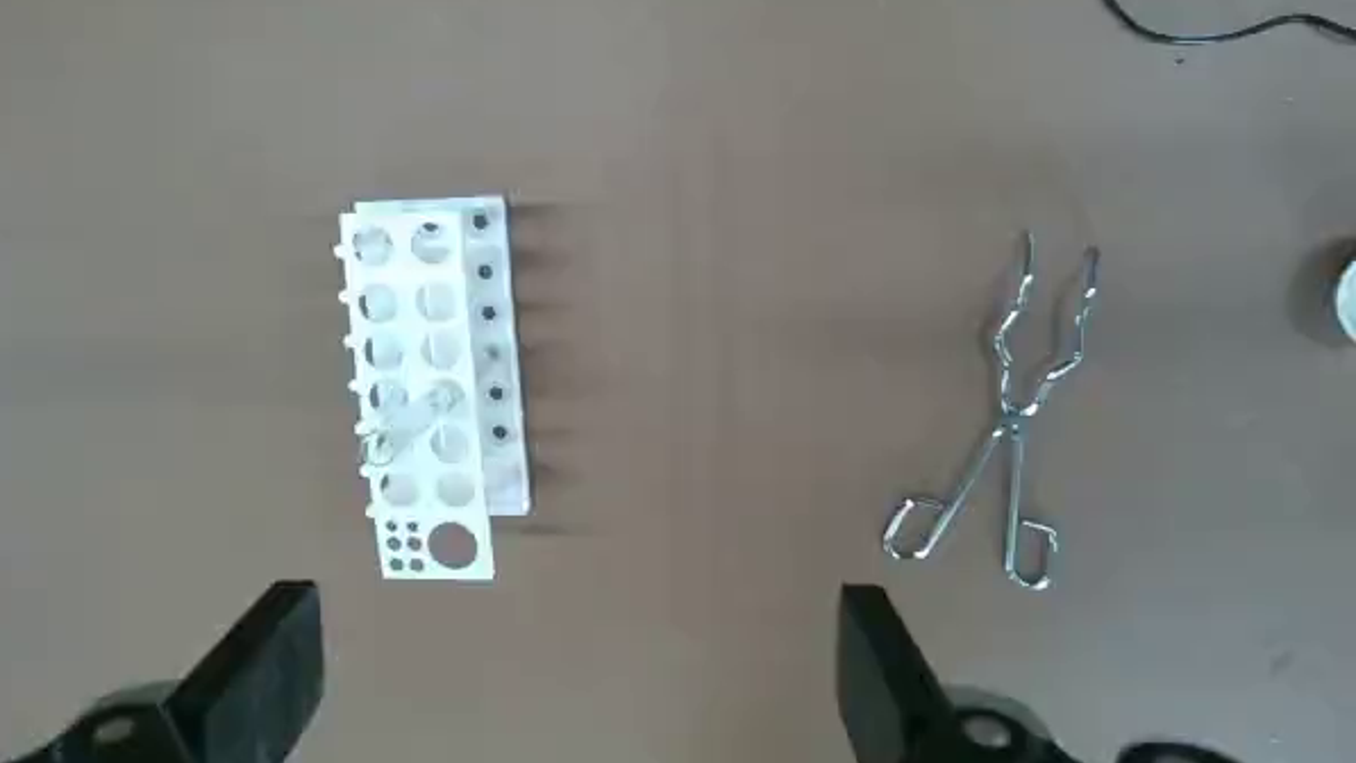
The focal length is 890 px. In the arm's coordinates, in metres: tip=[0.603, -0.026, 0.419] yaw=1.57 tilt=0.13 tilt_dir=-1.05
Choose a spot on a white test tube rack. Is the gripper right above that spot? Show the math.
White test tube rack: pixel (430, 384)
Going straight down, the gripper lands at: (703, 265)
Error right in the image ≈ -0.150 m
Error up in the image ≈ -0.057 m
Image right, in the arm's axes = (cos(yaw), sin(yaw)) = (cos(1.57), sin(1.57)) = (0.001, 1.000)
Image up, in the arm's axes = (-sin(yaw), cos(yaw)) = (-1.000, 0.001)
Move = error right × image right + error up × image up = -0.150 × (0.001, 1.000) + (-0.057) × (-1.000, 0.001) = (0.057, -0.150) m
Goal = tip + move = (0.603, -0.026) + (0.057, -0.150) = (0.660, -0.176) m
Distance to move = √(0.057² + (-0.150)²) = 0.160 m
Lined up (within 0.02 m)? 0.160 ≥ 0.02, so no
